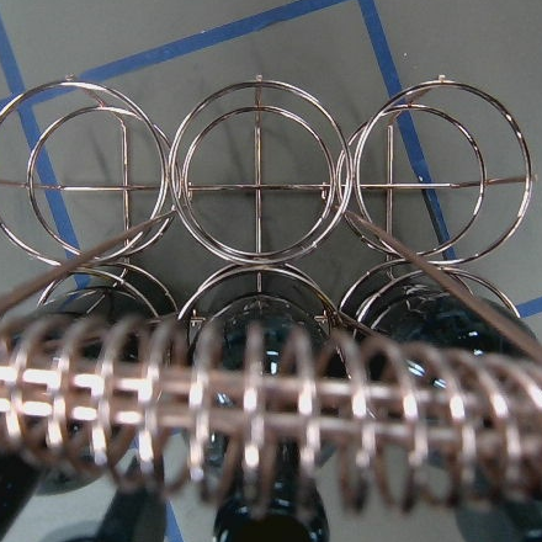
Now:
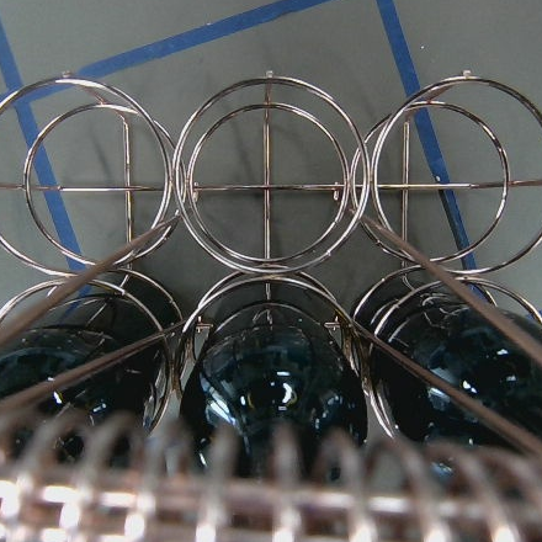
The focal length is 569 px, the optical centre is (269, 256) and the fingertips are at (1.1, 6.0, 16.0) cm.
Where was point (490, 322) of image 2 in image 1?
[462, 302]
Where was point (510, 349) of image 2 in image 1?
[481, 330]
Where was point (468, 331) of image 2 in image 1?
[443, 315]
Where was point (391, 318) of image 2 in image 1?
[373, 306]
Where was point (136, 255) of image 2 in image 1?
[133, 249]
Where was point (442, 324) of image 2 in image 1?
[419, 308]
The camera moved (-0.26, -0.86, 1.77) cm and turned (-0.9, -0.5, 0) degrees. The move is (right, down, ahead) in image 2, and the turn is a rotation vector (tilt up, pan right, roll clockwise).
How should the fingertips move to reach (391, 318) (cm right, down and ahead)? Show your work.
Same point in image 1: (373, 306)
Lens distortion: small
With the camera's turn undone = (373, 306) rotated by (0.9, 0.5, 0) degrees = (378, 297)
Parallax in y = 297 − 318 = -21 px
Pixels from centre = 297 − 256 = 41 px
Depth = (focal length × move down − pixels from centre × move ahead) / parallax = (569 × (-0.86) − 41 × 1.77) / (-21) = (-489.34 − 72.57) / (-21) = -561.91 / (-21) = 26.8 cm
Right of the camera = (x − centre x) × depth / focal length = (391 − 269) × 26.8 / 569 = 5.7 cm
Down from the camera = (y − centre y) × depth / focal length = (318 − 256) × 26.8 / 569 = 2.9 cm
Offset = (right, down, depth) − fingertips = (5.7, 2.9, 26.8) − (1.1, 6.0, 16.0) = (4.6, -3.1, 10.8) cm
Would the fingertips close on that exact spot? no
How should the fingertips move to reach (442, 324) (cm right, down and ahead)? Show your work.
Same point in image 1: (419, 308)
Lens distortion: small
With the camera's turn undone = (419, 308) rotated by (0.9, 0.5, 0) degrees = (424, 299)
Parallax in y = 299 − 324 = -25 px
Pixels from centre = 299 − 256 = 43 px
Depth = (focal length × move down − pixels from centre × move ahead) / parallax = (569 × (-0.86) − 43 × 1.77) / (-25) = (-489.34 − 76.11) / (-25) = -565.45 / (-25) = 22.6 cm
Right of the camera = (x − centre x) × depth / focal length = (442 − 269) × 22.6 / 569 = 6.9 cm
Down from the camera = (y − centre y) × depth / focal length = (324 − 256) × 22.6 / 569 = 2.7 cm
Offset = (right, down, depth) − fingertips = (6.9, 2.7, 22.6) − (1.1, 6.0, 16.0) = (5.8, -3.3, 6.6) cm
Would the fingertips close on that exact spot? no
